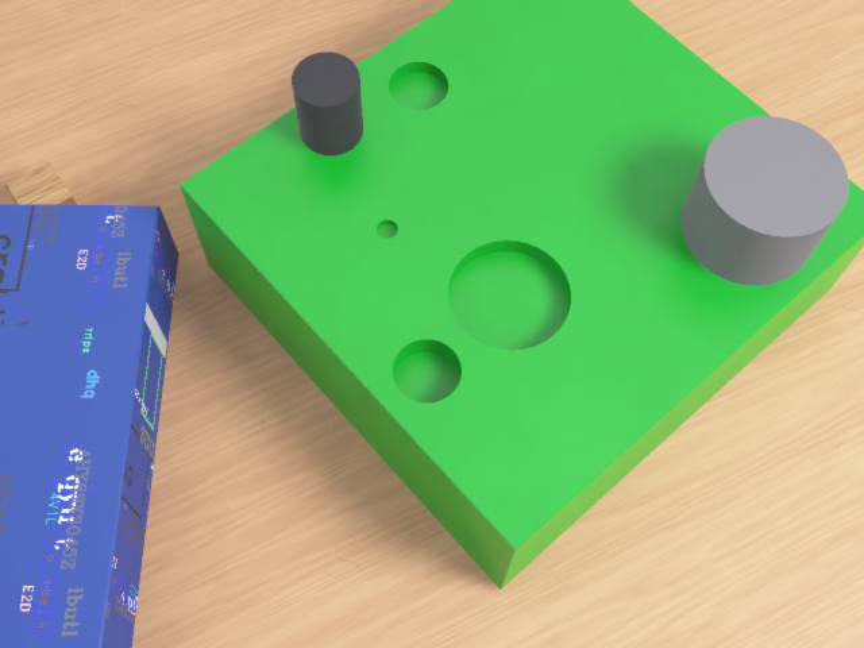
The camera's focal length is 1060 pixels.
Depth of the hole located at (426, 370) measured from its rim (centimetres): 1.1cm
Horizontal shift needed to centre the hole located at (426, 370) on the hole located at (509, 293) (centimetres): 4.2cm
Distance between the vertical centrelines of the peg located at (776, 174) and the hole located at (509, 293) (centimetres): 9.2cm
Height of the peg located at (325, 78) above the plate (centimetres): 3.0cm
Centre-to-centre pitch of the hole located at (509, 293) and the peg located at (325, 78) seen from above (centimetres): 9.6cm
